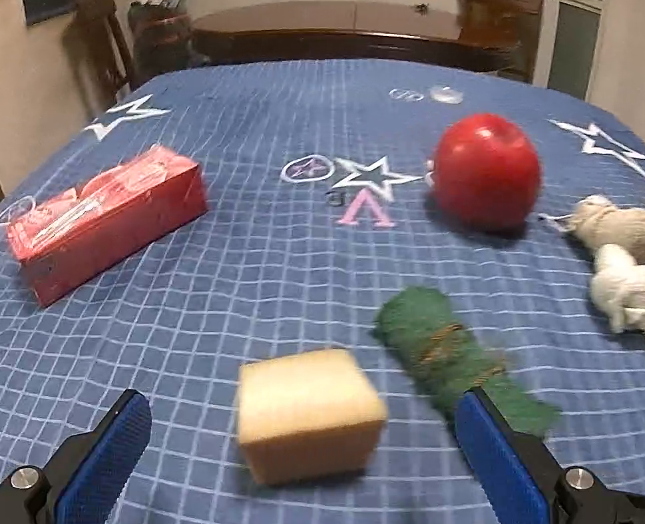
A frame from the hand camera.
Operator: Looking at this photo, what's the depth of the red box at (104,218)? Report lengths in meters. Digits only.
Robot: 0.218
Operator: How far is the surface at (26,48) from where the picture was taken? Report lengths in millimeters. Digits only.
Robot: 1029
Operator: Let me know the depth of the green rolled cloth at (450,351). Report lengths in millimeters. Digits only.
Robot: 163
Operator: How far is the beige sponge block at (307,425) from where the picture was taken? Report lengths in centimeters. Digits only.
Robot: 11.8
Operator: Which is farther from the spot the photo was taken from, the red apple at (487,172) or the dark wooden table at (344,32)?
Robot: dark wooden table
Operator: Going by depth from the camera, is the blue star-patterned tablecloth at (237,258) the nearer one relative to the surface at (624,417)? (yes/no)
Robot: No.
